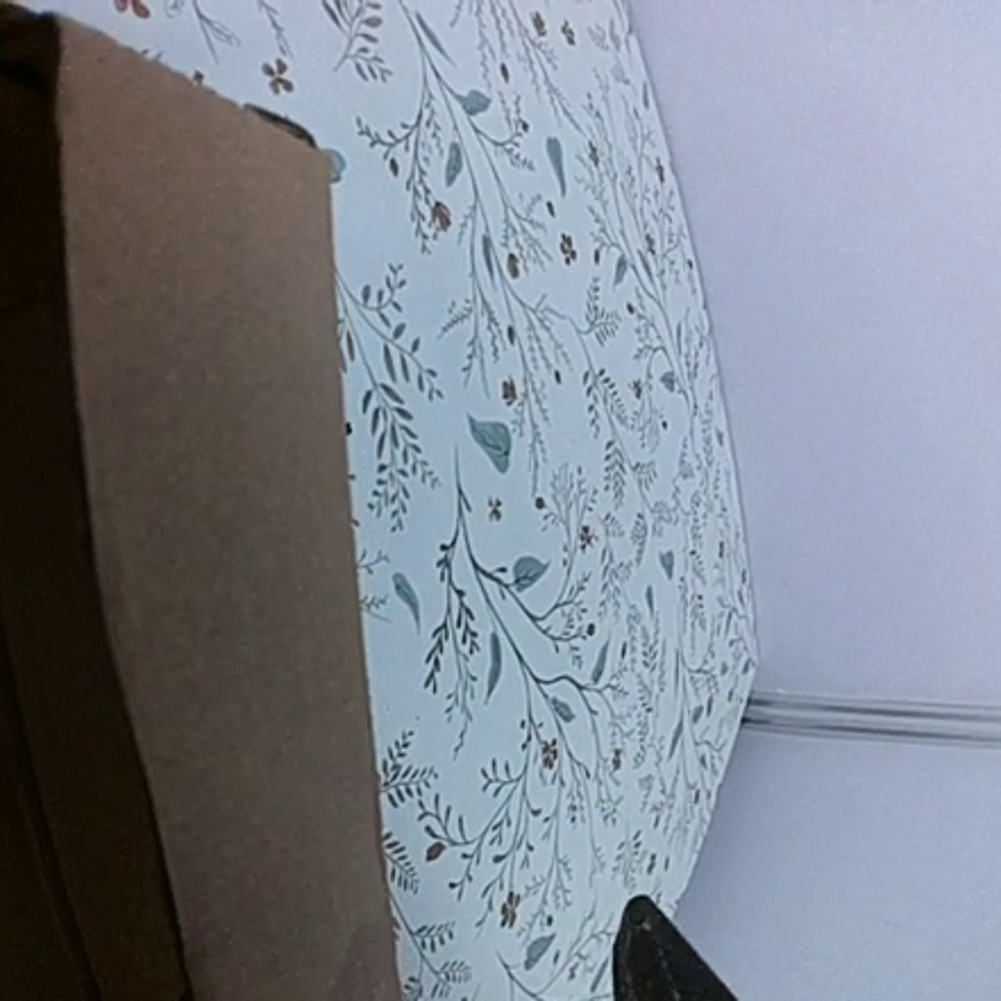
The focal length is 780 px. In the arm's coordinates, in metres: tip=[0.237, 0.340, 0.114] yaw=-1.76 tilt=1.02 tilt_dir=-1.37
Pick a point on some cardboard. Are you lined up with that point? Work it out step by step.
Cardboard: pixel (41, 691)
Spot straight below the gripper: (59, 767)
Error right in the image ≈ -0.002 m
Error up in the image ≈ 0.018 m
Image right, in the arm's axes = (cos(yaw), sin(yaw)) = (cos(-1.76), sin(-1.76)) = (-0.188, -0.982)
Image up, in the arm's axes = (-sin(yaw), cos(yaw)) = (0.982, -0.188)
Move = error right × image right + error up × image up = -0.002 × (-0.188, -0.982) + 0.018 × (0.982, -0.188) = (0.018, -0.001) m
Goal = tip + move = (0.237, 0.340) + (0.018, -0.001) = (0.255, 0.339) m
Distance to move = √(0.018² + (-0.001)²) = 0.018 m
Lined up (within 0.02 m)? 0.018 < 0.02, so yes
